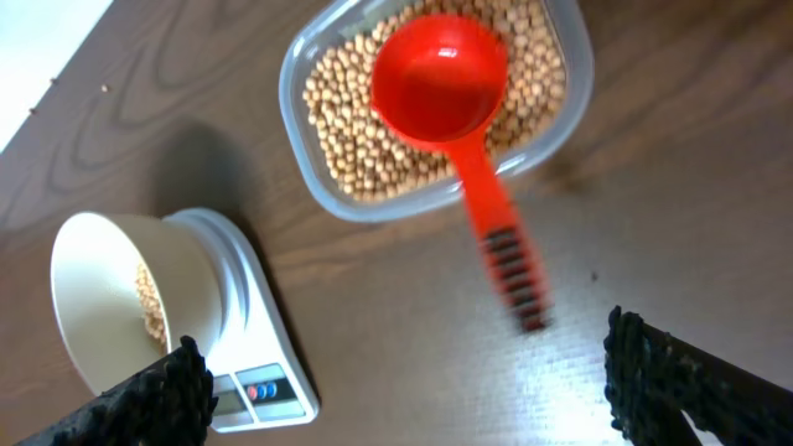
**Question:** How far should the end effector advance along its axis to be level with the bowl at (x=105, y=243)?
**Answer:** 245mm

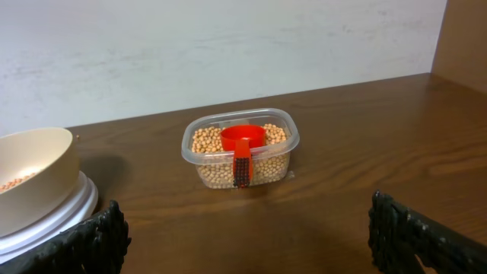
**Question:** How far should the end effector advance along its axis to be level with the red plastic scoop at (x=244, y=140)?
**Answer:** 221mm

